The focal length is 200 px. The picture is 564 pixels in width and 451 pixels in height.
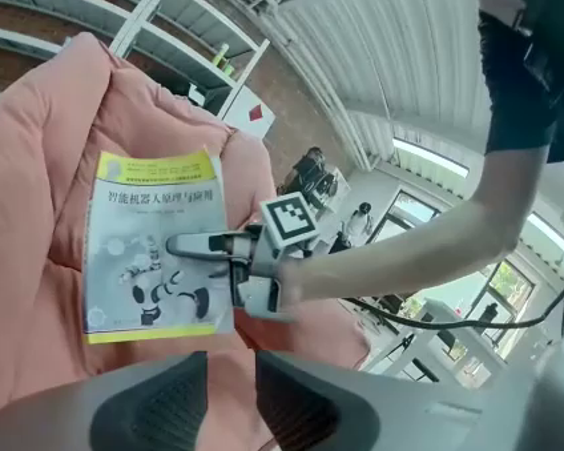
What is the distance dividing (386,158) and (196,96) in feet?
14.217

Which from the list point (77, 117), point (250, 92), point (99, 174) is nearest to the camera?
point (99, 174)

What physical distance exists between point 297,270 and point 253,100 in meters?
2.061

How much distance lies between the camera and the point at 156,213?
0.224m

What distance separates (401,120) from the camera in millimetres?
2790

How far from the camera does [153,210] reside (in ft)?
0.731

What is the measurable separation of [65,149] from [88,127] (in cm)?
9.2

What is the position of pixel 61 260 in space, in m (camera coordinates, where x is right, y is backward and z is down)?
(-0.370, -0.211, 0.047)

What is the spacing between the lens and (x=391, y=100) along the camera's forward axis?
2.729 meters

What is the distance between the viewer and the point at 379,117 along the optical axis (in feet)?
9.870

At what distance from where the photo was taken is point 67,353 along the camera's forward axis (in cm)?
12.5

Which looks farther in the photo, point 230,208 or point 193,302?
point 230,208

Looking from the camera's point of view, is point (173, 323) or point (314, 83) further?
point (314, 83)

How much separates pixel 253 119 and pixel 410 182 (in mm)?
3875

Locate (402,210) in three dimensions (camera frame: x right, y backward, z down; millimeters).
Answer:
(2760, -4538, -379)

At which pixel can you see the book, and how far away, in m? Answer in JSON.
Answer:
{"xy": [144, 280], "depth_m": 0.192}

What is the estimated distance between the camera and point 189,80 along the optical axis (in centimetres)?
176.3

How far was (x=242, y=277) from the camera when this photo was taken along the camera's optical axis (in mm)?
242
